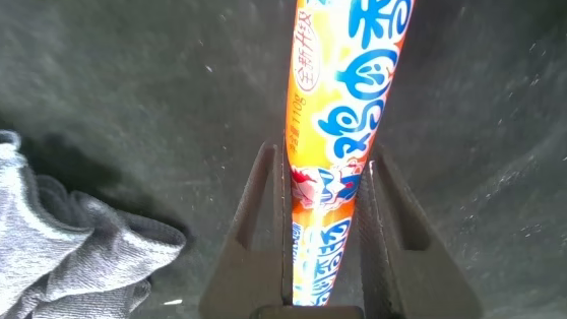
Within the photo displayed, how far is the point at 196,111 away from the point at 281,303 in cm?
10.3

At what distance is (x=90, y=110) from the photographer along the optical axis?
153 mm

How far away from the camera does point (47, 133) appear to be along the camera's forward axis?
164 mm

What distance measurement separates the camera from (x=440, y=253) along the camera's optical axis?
0.243ft

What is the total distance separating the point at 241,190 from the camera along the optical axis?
16.8cm

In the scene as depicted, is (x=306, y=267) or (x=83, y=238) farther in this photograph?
(x=83, y=238)

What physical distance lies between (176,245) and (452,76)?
0.163 metres

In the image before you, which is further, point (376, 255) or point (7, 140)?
point (7, 140)

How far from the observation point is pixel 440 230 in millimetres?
165

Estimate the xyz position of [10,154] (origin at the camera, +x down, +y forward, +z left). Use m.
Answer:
(-0.002, 0.154, 0.125)

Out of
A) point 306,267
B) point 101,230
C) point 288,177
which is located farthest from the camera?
point 101,230

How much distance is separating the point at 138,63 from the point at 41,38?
0.133 feet

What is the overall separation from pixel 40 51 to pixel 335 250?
5.74 inches

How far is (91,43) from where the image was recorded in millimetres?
136

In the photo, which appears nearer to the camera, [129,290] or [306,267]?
[306,267]

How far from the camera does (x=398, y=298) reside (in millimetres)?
66

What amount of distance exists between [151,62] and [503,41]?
13.4 centimetres

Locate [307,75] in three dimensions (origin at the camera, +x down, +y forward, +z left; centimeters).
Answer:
(-2.1, 8.2, -0.6)

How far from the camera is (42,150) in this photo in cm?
17.1

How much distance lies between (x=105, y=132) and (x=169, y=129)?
3.3 cm

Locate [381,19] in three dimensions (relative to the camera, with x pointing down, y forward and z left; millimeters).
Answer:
(-30, 70, -21)

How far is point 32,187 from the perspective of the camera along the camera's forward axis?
6.03 inches

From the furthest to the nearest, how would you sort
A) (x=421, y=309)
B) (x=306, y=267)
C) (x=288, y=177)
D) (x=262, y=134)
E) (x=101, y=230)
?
1. (x=101, y=230)
2. (x=262, y=134)
3. (x=306, y=267)
4. (x=288, y=177)
5. (x=421, y=309)
